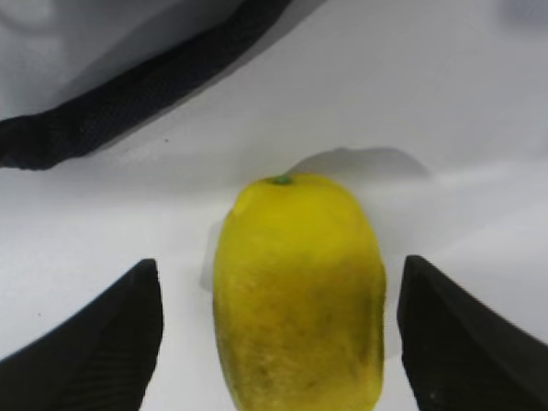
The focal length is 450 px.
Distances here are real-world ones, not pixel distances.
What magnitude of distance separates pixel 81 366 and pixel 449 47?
0.435 ft

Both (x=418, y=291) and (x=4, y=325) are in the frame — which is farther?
(x=4, y=325)

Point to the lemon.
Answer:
(298, 297)

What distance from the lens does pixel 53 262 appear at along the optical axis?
156 mm

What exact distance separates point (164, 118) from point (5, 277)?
77mm

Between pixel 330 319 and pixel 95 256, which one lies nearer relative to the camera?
pixel 330 319

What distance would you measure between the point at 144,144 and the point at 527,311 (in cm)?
14.2

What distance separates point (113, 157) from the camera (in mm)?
149

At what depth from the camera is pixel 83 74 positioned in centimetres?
14.2

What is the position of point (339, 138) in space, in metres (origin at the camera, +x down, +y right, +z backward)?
(-0.022, 0.021, -0.147)

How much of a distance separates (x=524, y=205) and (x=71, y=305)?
157 mm

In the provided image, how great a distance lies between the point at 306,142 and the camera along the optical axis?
0.147m

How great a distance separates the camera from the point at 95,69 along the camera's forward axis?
5.58 inches

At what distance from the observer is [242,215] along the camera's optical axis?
0.405ft

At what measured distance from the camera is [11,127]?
0.420 ft

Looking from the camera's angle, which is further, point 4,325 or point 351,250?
point 4,325

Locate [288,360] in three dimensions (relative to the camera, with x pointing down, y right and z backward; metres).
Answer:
(0.038, 0.004, -0.113)

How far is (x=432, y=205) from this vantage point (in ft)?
0.491
